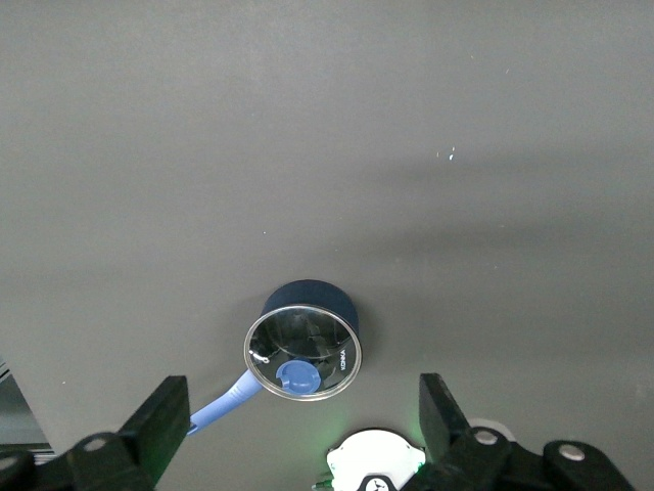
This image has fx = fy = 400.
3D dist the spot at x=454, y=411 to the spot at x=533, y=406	700mm.
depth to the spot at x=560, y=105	496mm.
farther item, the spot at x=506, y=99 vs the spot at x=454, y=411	The spot at x=506, y=99.
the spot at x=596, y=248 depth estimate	570mm.
